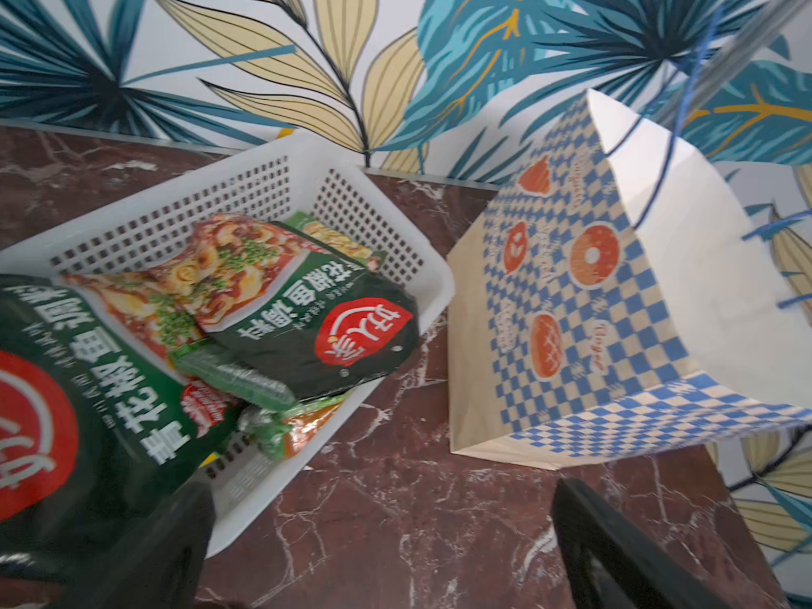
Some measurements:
Say whether the arm needs to shift left or right to align with the white basket at (288, 176). Left
vertical offset, wrist-cam image, gripper line to the white basket at (288, 176) Up by 0.005 meters
Which side would I find the green packet at (370, 260) on relative to my fingers, left or right? Left
